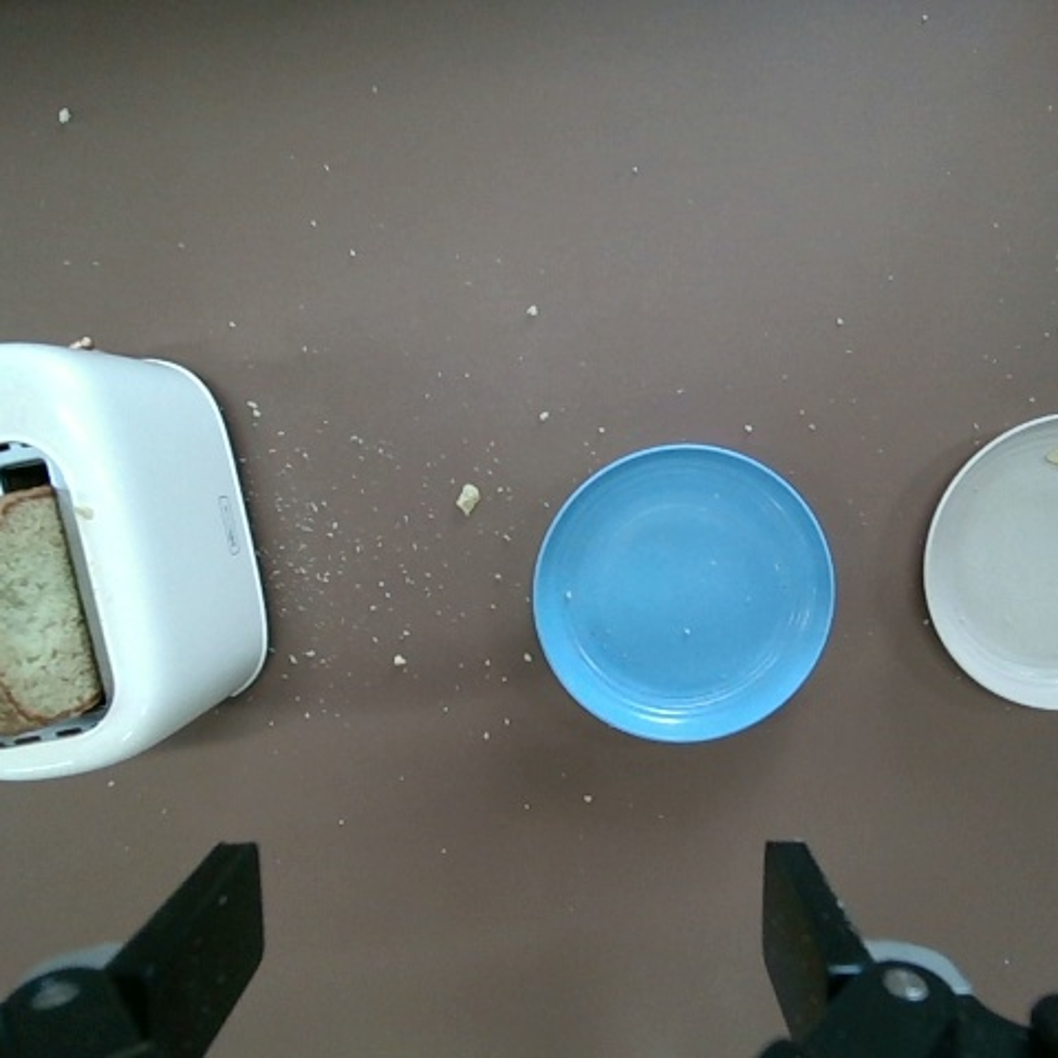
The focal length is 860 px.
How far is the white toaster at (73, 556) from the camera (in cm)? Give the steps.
Actual span ≈ 21.3 cm
Edge pixels: (3, 345), (139, 751)
Apparent span = √((139 - 3)² + (751 - 345)²) = 428 px
Distance = focal length × actual span / apparent span = 860 × 21.3 / 428 = 42.8 cm
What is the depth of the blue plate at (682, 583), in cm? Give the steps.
Actual span ≈ 19.7 cm
Edge pixels: (534, 594), (834, 594)
Apparent span = 834 - 534 = 300 px
Distance = focal length × actual span / apparent span = 860 × 19.7 / 300 = 56.5 cm
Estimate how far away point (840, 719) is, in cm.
59.2
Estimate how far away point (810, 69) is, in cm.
54.8
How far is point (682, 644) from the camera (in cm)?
58.1
